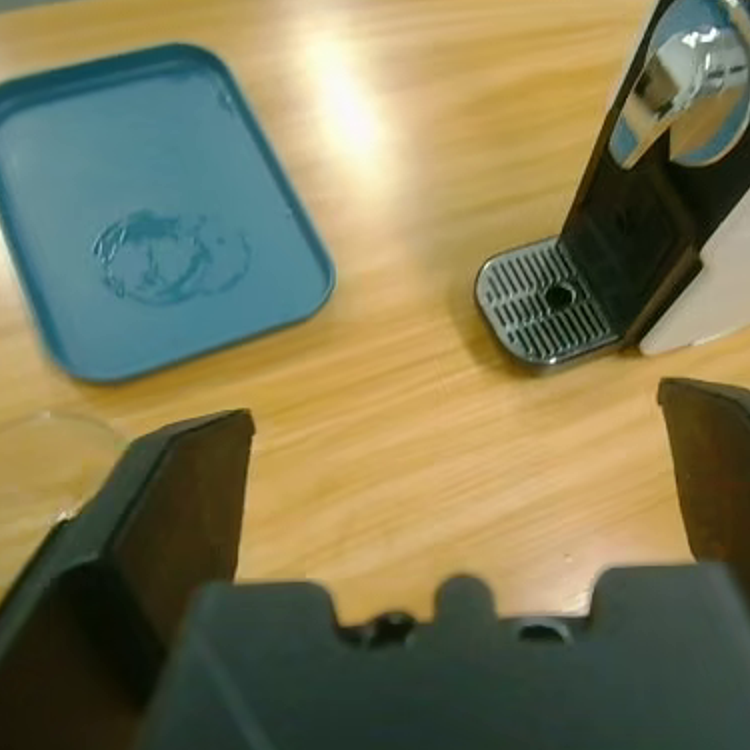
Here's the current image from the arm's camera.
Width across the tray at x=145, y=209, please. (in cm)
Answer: 17.2 centimeters.
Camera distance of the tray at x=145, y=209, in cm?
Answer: 37.9 centimeters.
